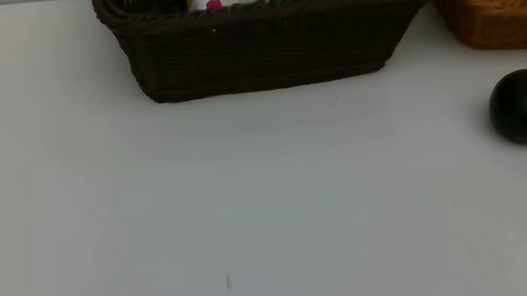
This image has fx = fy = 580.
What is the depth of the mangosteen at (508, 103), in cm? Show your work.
Physical size ≈ 5.6 cm
Edge pixels: (508, 74), (508, 139)
Size in the image = 139 − 74 = 65 px
Depth = focal length × physical size / size in the image = 580 × 5.6 / 65 = 50.0 cm
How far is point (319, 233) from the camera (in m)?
0.46
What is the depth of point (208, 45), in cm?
48.6
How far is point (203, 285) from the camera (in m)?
0.43
